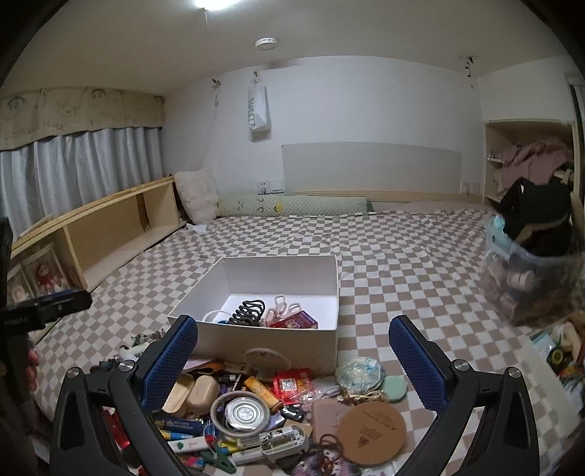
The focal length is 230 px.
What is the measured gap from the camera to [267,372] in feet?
1.167

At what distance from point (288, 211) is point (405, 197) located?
73.2 cm

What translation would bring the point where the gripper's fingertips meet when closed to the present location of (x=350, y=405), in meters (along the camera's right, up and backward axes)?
(0.079, -0.185, -0.138)

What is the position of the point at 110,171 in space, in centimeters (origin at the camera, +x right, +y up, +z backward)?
(-102.3, 44.4, -87.9)

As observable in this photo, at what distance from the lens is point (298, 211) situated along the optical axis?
4.090 feet

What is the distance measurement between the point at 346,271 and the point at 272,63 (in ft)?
4.194

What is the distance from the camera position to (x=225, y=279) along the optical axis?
603 millimetres

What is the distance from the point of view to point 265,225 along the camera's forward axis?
116.0 centimetres

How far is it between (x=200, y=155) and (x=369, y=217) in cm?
113.2

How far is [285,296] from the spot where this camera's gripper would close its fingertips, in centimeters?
47.4

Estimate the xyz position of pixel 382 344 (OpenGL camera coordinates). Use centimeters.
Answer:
(17.7, -18.5, -40.5)

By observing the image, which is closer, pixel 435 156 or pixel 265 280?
pixel 265 280

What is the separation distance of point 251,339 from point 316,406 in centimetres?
14.6

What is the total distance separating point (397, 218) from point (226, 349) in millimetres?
1020

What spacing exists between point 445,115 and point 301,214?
3.741ft

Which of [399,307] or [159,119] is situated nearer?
[399,307]

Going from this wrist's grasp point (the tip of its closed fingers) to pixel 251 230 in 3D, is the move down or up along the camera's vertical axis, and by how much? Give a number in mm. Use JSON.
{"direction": "up", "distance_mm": 144}

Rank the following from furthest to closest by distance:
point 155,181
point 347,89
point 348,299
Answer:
point 347,89 > point 155,181 > point 348,299

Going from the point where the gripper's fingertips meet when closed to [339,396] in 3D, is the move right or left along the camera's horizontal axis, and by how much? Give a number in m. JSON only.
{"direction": "right", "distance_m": 0.070}

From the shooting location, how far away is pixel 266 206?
128.2 cm

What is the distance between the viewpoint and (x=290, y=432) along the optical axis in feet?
0.749

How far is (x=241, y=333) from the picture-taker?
0.336 m

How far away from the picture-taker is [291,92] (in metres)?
1.088

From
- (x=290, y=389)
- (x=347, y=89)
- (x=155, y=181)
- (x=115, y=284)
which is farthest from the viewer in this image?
(x=347, y=89)

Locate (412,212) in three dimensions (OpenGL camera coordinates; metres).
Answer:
(0.650, 0.220, -1.112)

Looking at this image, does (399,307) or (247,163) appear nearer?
(399,307)

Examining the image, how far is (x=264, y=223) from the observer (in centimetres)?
117.1
